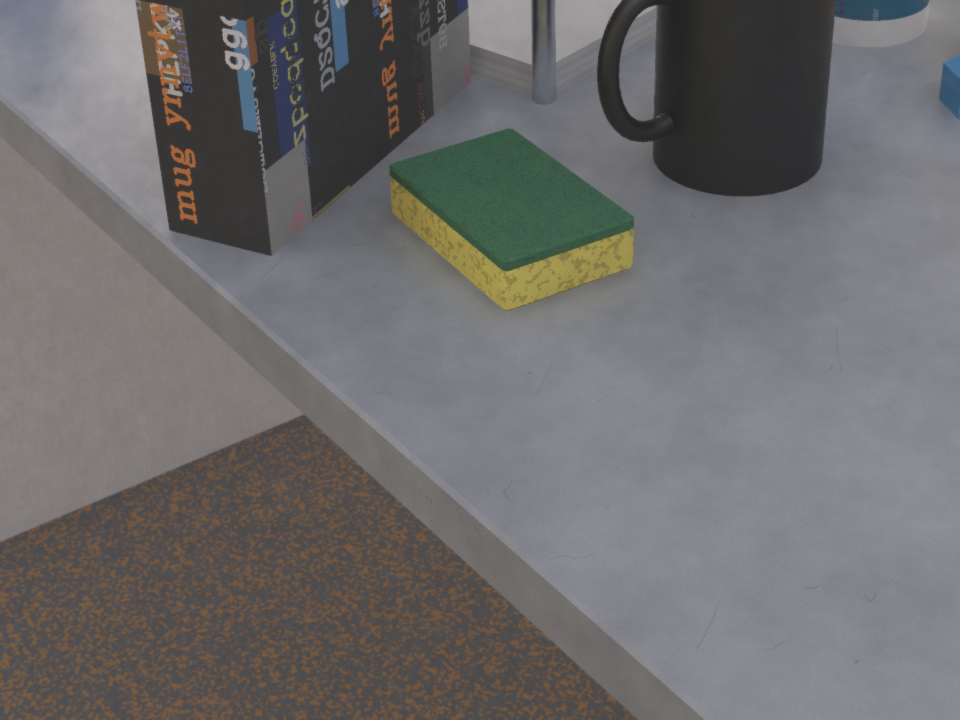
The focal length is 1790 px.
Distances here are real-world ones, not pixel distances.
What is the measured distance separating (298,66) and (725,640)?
331 mm

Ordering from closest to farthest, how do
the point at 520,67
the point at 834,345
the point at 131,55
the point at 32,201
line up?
the point at 834,345
the point at 520,67
the point at 131,55
the point at 32,201

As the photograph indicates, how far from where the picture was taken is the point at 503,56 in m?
0.92

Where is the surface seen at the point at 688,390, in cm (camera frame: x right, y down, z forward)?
(8.2, 1.2, 70.0)

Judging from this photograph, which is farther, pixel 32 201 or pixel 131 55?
pixel 32 201

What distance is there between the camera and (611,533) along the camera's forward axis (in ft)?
2.07

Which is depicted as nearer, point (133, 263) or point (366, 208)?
point (366, 208)

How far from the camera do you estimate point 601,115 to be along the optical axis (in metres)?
0.90

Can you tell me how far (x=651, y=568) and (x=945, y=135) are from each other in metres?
0.35

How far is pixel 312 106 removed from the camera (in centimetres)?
79.3

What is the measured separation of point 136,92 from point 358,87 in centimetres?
16.6

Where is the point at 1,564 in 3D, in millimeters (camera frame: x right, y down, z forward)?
(-468, 200, 1750)

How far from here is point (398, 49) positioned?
85.2cm

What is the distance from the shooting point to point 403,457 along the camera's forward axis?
676 mm

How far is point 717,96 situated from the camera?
2.625 ft

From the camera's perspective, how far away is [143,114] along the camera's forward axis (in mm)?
914

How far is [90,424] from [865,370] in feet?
3.94
